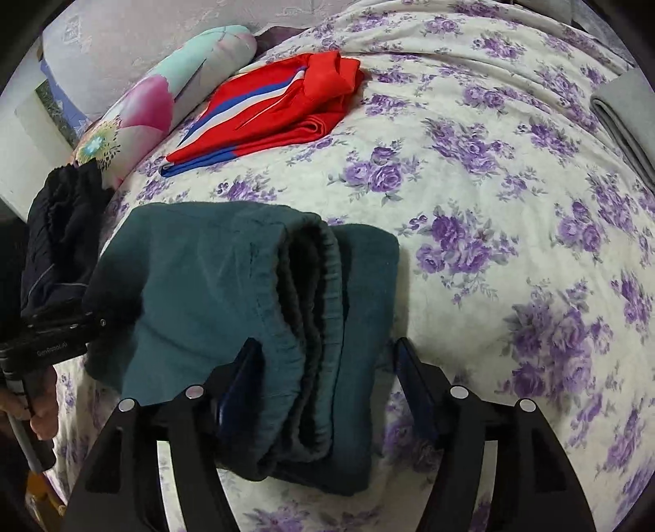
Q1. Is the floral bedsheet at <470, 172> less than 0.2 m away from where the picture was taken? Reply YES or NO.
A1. YES

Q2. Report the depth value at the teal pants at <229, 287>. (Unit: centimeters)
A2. Close to 10.5 cm.

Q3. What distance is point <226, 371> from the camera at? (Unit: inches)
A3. I'd say 3.2 in.

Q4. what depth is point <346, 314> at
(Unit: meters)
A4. About 0.105 m.

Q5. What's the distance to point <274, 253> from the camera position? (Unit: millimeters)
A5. About 91 mm.

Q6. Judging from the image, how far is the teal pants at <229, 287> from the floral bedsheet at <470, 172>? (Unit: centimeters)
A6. approx 16.4 cm

